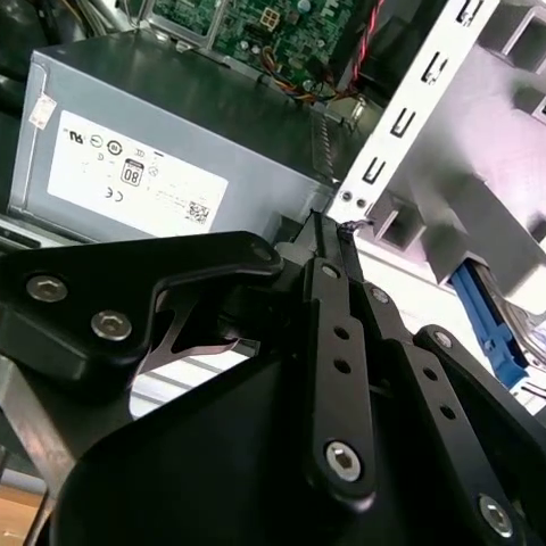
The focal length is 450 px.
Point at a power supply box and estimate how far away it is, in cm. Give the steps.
Location: (149, 141)
Opposite edges: (21, 121), (335, 169)
Apparent size = sqrt((335 - 21)^2 + (169 - 121)^2) = 318 px
Physical size: about 14.6 cm
Depth = focal length * physical size / apparent size = 450 * 14.6 / 318 = 20.7 cm
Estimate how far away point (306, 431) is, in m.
0.066
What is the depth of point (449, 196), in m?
0.366
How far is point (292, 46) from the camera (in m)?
0.300
